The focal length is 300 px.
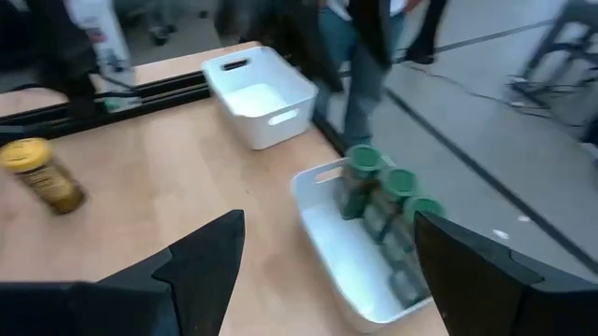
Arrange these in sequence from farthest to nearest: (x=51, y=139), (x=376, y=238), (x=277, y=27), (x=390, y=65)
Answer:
(x=51, y=139) > (x=376, y=238) > (x=390, y=65) > (x=277, y=27)

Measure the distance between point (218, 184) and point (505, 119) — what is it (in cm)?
201.2

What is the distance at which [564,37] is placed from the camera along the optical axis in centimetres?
202.0

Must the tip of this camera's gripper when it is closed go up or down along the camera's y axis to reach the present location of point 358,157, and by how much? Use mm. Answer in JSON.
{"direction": "up", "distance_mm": 33}

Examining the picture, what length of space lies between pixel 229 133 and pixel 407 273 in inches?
14.88

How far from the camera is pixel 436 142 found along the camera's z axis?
5.636 ft

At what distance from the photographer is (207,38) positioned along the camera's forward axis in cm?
246.1

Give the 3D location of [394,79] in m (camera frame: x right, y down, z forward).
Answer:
(0.666, -0.632, 2.119)

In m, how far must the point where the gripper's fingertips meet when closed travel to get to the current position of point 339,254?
0.31

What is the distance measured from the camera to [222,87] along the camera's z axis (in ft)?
1.95

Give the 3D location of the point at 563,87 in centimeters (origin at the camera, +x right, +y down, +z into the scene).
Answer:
(183.4, -57.3, 207.8)

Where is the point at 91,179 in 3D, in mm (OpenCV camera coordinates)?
(-330, 16, 472)

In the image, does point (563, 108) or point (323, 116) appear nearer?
point (323, 116)

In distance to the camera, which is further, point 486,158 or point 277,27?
point 486,158

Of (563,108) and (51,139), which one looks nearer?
(51,139)

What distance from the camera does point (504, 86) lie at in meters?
2.10

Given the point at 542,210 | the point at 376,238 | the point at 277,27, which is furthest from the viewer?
the point at 542,210

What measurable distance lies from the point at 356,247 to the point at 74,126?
0.53 meters

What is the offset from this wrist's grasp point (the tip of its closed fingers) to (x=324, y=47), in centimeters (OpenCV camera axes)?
(0.8, -11.2, 12.2)

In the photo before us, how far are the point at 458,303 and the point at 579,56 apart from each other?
8.961 ft

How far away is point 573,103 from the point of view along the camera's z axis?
6.516ft

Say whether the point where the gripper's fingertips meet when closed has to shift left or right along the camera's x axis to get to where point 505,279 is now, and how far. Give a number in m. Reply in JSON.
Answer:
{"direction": "right", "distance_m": 0.033}

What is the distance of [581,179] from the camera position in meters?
1.56

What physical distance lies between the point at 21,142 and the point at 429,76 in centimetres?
229.1

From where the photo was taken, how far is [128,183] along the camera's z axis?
468 millimetres

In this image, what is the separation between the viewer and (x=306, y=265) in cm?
39.0

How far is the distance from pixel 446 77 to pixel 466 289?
240.3 cm
